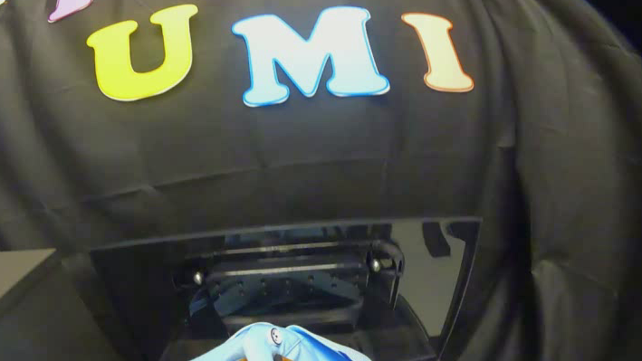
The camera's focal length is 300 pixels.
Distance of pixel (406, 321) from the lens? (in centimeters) 24.6 centimetres
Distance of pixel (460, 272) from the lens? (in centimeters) 23.6 centimetres
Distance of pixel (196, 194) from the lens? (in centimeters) 72.1 centimetres
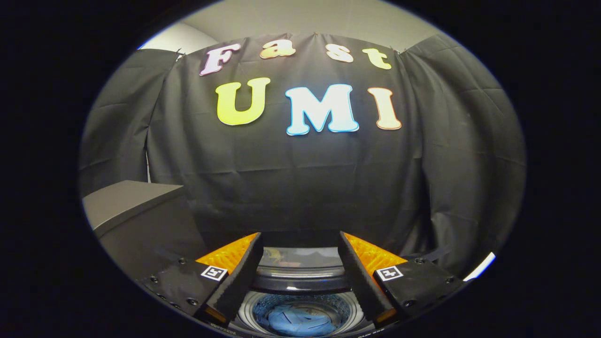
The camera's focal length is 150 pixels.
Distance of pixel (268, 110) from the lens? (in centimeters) 71.1 centimetres
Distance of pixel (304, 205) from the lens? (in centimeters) 77.6 centimetres
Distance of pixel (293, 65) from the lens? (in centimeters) 66.5 centimetres
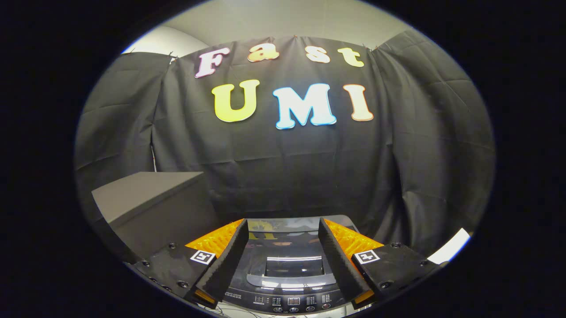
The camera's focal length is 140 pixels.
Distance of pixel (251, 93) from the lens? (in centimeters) 79.3 centimetres
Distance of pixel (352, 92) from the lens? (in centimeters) 75.3 centimetres
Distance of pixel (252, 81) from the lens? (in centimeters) 77.8 centimetres
